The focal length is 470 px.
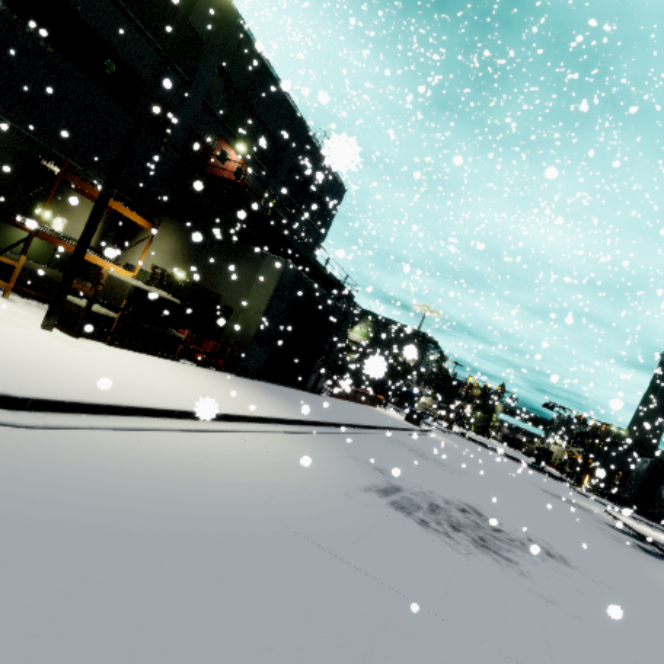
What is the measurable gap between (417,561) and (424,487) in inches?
261

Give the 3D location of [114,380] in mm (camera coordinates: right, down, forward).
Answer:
(-4060, 966, 8976)

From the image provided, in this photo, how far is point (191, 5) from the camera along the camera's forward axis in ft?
38.3

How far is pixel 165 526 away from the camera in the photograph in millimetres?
4672

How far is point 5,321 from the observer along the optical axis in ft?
33.6

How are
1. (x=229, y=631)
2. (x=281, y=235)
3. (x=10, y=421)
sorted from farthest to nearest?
1. (x=281, y=235)
2. (x=10, y=421)
3. (x=229, y=631)

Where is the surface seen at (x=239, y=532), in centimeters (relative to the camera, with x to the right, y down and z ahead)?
(-105, 231, 522)

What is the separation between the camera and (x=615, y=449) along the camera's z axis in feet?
244

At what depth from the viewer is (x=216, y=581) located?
404cm

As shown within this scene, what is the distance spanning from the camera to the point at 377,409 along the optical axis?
36.5m

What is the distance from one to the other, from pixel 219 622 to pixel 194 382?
31.5 ft

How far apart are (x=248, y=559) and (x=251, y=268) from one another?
15.6 metres

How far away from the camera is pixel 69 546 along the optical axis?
374 cm

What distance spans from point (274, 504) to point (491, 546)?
5446 mm

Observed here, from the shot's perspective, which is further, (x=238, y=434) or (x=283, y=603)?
(x=238, y=434)

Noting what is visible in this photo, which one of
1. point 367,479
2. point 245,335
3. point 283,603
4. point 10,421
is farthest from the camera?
point 245,335

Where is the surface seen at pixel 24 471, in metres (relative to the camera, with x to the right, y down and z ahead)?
(-3.04, 1.40, 4.70)

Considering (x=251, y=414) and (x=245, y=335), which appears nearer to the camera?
(x=251, y=414)

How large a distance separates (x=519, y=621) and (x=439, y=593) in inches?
50.9

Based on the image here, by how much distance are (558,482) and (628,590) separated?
48133 mm

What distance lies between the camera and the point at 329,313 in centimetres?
2521

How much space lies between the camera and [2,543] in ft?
11.3

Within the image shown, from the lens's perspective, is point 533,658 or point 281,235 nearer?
point 533,658
